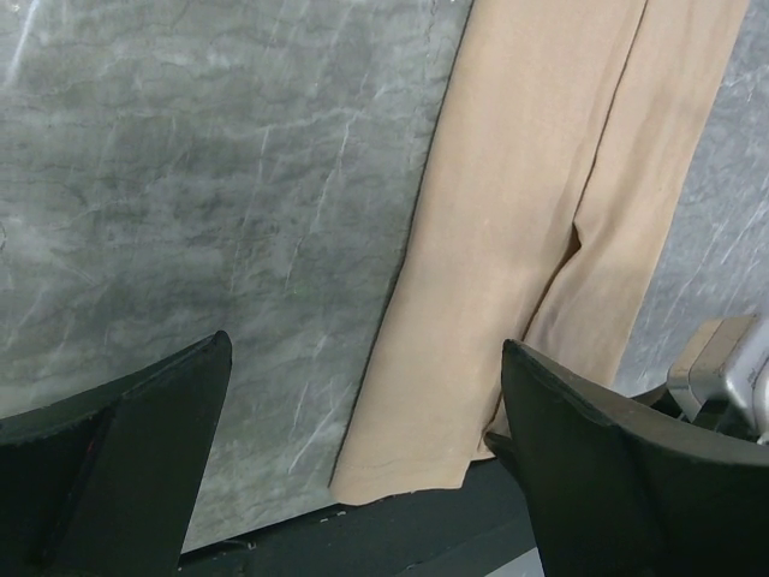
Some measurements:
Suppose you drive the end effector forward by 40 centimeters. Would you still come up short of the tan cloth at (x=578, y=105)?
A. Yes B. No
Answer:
B
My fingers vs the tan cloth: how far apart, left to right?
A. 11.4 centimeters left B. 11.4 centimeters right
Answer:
B
